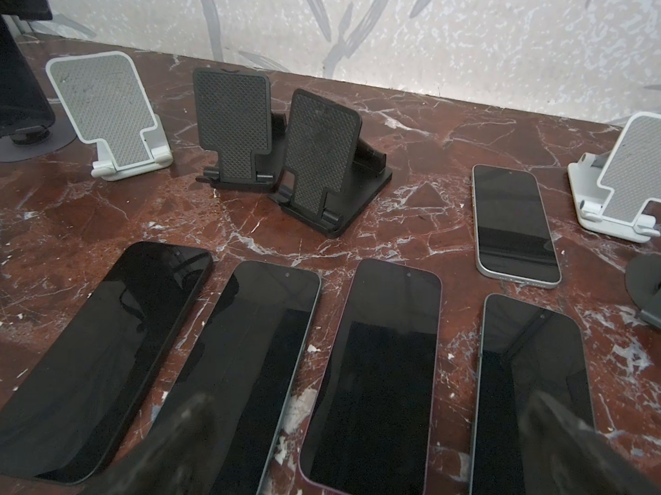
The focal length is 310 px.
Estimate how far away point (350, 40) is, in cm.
51.2
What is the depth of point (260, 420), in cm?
18.6
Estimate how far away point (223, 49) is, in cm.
56.0
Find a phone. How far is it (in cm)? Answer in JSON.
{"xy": [53, 437], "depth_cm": 17.3}
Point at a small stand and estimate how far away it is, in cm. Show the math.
Position in the image: (339, 172)
Edges: (305, 222), (352, 110)
Size in pixels = sqrt((352 - 305)^2 + (222 - 110)^2) = 121 px
Actual size: about 10.5 cm
Distance = focal length * actual size / size in pixels = 310 * 10.5 / 121 = 26.9 cm
